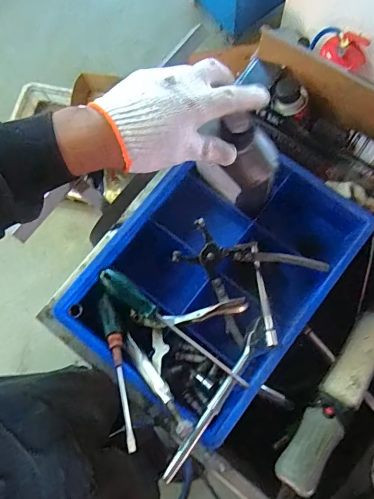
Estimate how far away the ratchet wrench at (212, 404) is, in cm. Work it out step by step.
Edge pixels: (261, 323), (166, 482)
Actual size across the view: about 22.8 cm
Size in the image = sqrt((261 - 166)^2 + (482 - 323)^2) = 185 px
Focal length: about 400 px
Depth = focal length * actual size / size in the image = 400 * 22.8 / 185 = 49.3 cm
